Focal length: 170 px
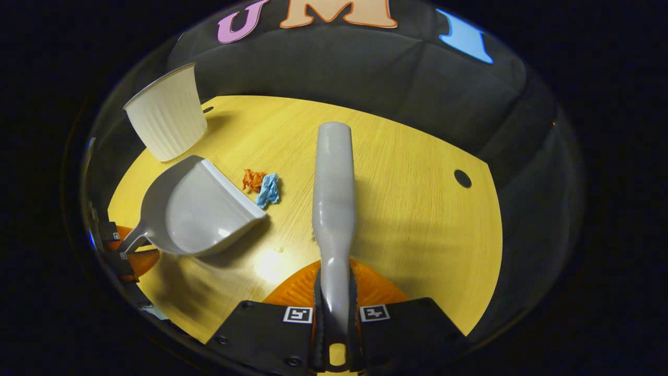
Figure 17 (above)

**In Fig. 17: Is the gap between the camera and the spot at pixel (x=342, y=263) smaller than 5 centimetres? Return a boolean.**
False

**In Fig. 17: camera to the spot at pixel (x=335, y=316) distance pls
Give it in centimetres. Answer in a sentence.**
The spot at pixel (x=335, y=316) sits about 8.0 centimetres away.

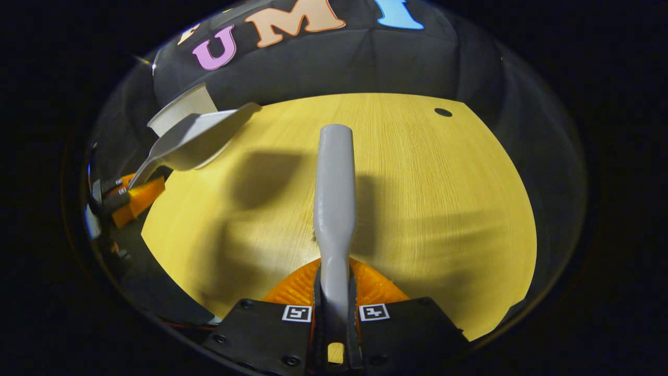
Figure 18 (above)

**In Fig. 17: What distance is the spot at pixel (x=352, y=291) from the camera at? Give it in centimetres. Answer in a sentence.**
I'd estimate 9.2 centimetres.

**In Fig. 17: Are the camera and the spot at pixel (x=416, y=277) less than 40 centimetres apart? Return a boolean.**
True

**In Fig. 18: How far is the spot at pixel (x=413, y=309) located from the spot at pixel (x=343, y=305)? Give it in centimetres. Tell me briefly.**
~4.4 centimetres

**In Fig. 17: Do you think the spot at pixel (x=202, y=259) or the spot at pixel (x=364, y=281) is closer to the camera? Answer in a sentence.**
The spot at pixel (x=364, y=281) is nearer the lens.

